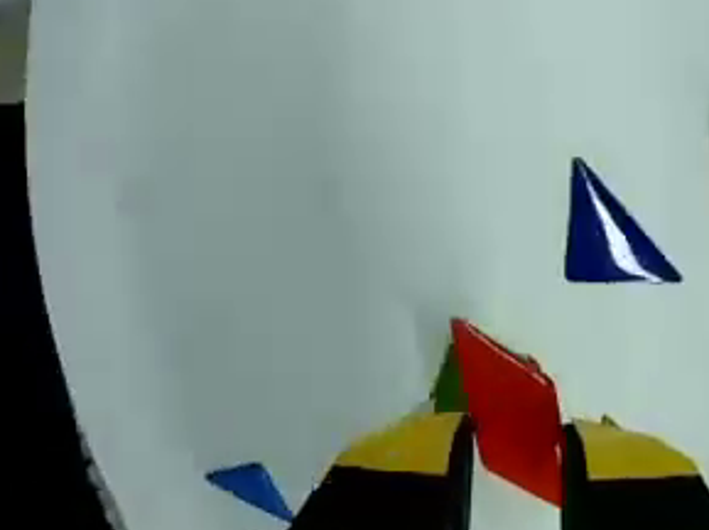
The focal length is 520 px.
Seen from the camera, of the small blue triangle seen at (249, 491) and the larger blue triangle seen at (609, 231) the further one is the small blue triangle.
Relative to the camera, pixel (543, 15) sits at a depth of 0.154m.
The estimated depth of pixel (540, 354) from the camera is 0.168m.
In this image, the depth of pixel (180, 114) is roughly 0.185m.
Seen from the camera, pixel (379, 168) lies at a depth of 0.171m.
